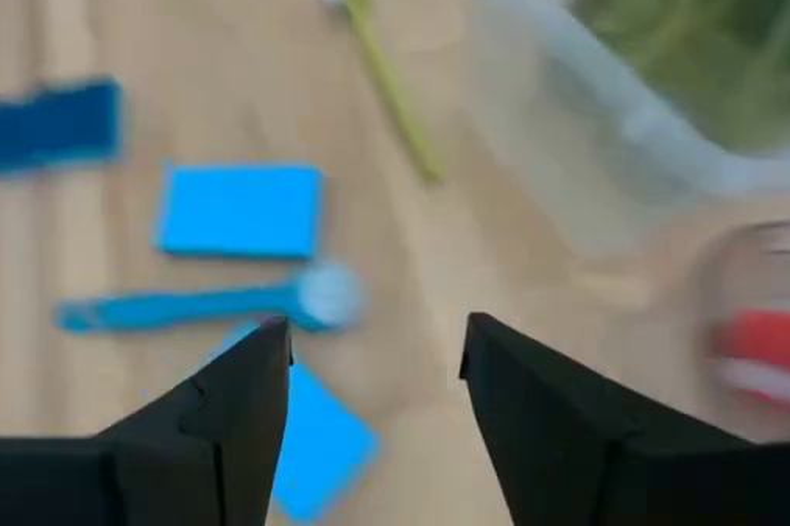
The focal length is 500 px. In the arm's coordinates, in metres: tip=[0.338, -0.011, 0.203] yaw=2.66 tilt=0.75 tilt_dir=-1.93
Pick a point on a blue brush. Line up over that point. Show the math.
Blue brush: at (320, 298)
Going straight down, the gripper lands at: (381, 408)
Error right in the image ≈ -0.032 m
Error up in the image ≈ 0.058 m
Image right, in the arm's axes = (cos(yaw), sin(yaw)) = (cos(2.66), sin(2.66)) = (-0.886, 0.463)
Image up, in the arm's axes = (-sin(yaw), cos(yaw)) = (-0.463, -0.886)
Move = error right * image right + error up * image up = -0.032 * (-0.886, 0.463) + 0.058 * (-0.463, -0.886) = (0.001, -0.066) m
Goal = tip + move = (0.338, -0.011) + (0.001, -0.066) = (0.339, -0.077) m
Distance to move = sqrt(0.001^2 + (-0.066)^2) = 0.066 m
Already lined up (within 0.02 m)? 0.066 >= 0.02, so no
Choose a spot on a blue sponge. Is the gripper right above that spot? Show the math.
Blue sponge: at (53, 129)
Going straight down, the gripper lands at: (381, 408)
Error right in the image ≈ -0.235 m
Error up in the image ≈ 0.197 m
Image right, in the arm's axes = (cos(yaw), sin(yaw)) = (cos(2.66), sin(2.66)) = (-0.886, 0.463)
Image up, in the arm's axes = (-sin(yaw), cos(yaw)) = (-0.463, -0.886)
Move = error right * image right + error up * image up = -0.235 * (-0.886, 0.463) + 0.197 * (-0.463, -0.886) = (0.117, -0.283) m
Goal = tip + move = (0.338, -0.011) + (0.117, -0.283) = (0.455, -0.294) m
Distance to move = sqrt(0.117^2 + (-0.283)^2) = 0.306 m
Lined up (within 0.02 m)? 0.306 >= 0.02, so no
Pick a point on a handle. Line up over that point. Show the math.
Handle: at (147, 310)
Going straight down, the gripper lands at: (381, 408)
Error right in the image ≈ -0.144 m
Error up in the image ≈ 0.057 m
Image right, in the arm's axes = (cos(yaw), sin(yaw)) = (cos(2.66), sin(2.66)) = (-0.886, 0.463)
Image up, in the arm's axes = (-sin(yaw), cos(yaw)) = (-0.463, -0.886)
Move = error right * image right + error up * image up = -0.144 * (-0.886, 0.463) + 0.057 * (-0.463, -0.886) = (0.101, -0.117) m
Goal = tip + move = (0.338, -0.011) + (0.101, -0.117) = (0.439, -0.128) m
Distance to move = sqrt(0.101^2 + (-0.117)^2) = 0.155 m
Already lined up (within 0.02 m)? 0.155 >= 0.02, so no
